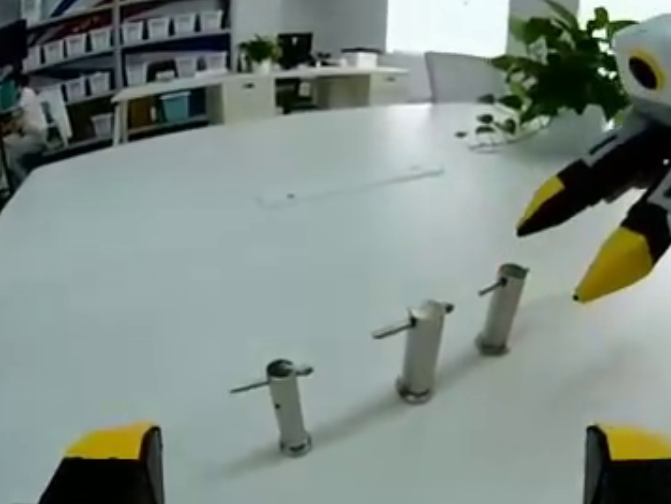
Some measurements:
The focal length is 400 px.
i need the depth for the spot at pixel x=55, y=60
(A) 352.7cm
(B) 190.1cm
(A) 352.7cm
Is the spot at pixel x=293, y=486 nearer the camera than the spot at pixel x=390, y=392, or is it the reverse?
(A) the spot at pixel x=390, y=392
(B) the spot at pixel x=293, y=486
(B) the spot at pixel x=293, y=486
How far does the spot at pixel x=484, y=227 sit from the spot at pixel x=216, y=100?
(A) 138.1cm
(B) 288.3cm
(B) 288.3cm
So how far away from us is the spot at pixel x=216, y=100 in this picture?
(A) 196.9cm
(B) 408.8cm
(C) 283.7cm
(D) 588.9cm
(C) 283.7cm
